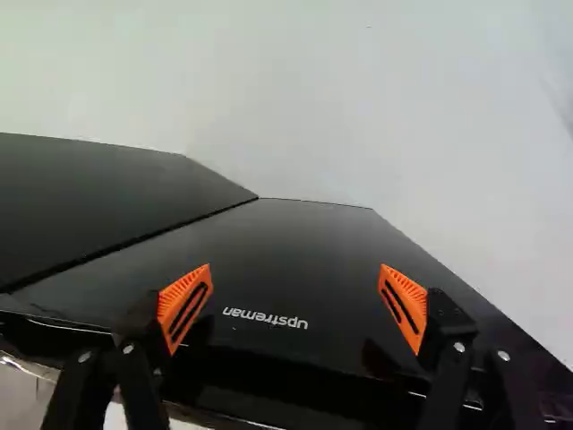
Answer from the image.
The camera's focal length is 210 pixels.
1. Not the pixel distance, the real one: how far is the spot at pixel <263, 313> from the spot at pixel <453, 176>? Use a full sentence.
Between the spot at pixel <263, 313> and the spot at pixel <453, 176>, the distance is 36.3 inches.
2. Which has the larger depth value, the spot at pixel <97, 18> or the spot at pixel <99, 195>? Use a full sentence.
Of the two, the spot at pixel <97, 18> and the spot at pixel <99, 195>, the farther is the spot at pixel <97, 18>.
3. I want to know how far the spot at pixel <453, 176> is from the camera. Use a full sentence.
The z-distance from the camera to the spot at pixel <453, 176> is 31.8 inches.
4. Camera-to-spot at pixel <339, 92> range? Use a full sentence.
The distance from the camera to the spot at pixel <339, 92> comes out to 31.5 inches.
